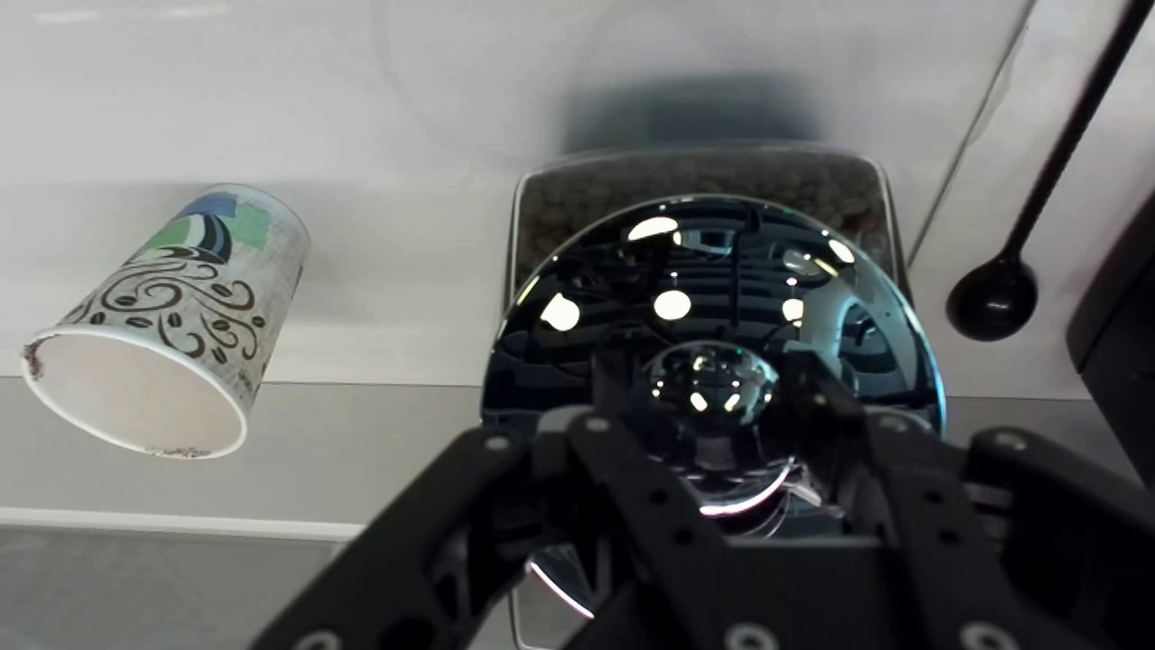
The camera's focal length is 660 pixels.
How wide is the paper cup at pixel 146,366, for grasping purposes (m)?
0.08 m

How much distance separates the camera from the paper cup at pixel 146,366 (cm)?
30 cm

